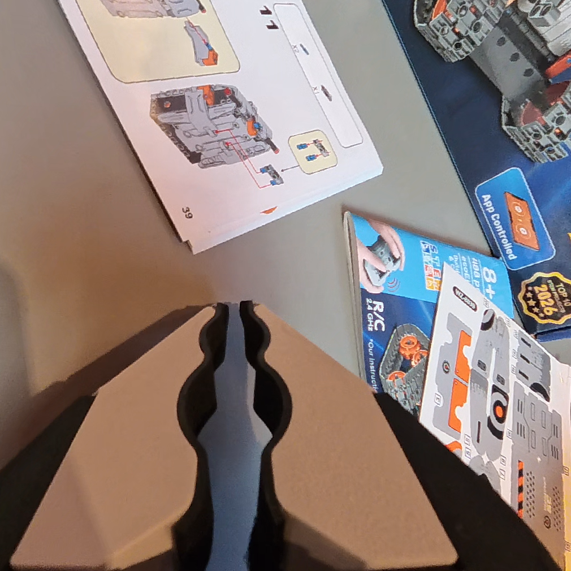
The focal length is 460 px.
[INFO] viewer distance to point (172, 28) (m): 0.181
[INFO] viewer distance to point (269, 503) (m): 0.069
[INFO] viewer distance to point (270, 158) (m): 0.194
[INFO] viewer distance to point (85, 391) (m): 0.119
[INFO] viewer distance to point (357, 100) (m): 0.247
